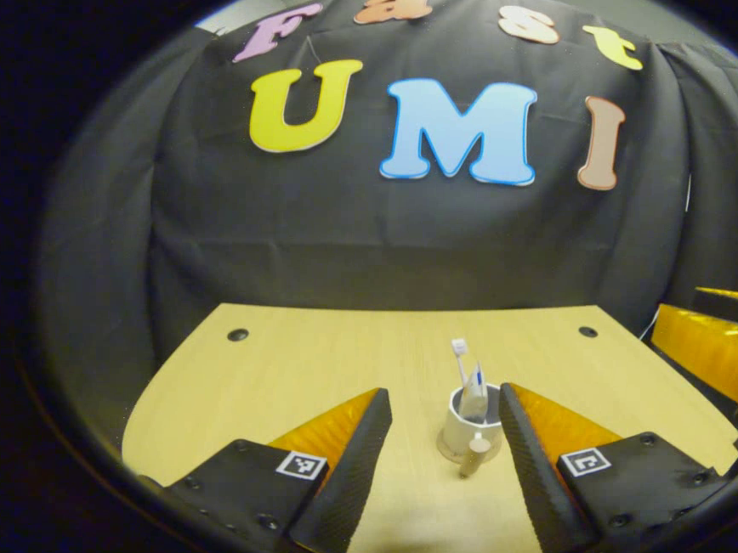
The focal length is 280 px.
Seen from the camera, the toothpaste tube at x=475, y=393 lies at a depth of 253 mm.
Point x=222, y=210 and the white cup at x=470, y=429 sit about 827 mm from each other.
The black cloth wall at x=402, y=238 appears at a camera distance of 675 mm.
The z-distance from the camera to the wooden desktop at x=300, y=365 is 528 mm.
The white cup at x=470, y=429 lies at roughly 247 mm from the camera.
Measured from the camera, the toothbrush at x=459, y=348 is 327 mm away.
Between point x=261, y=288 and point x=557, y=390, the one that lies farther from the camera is point x=261, y=288.
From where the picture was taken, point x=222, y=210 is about 705 mm away.
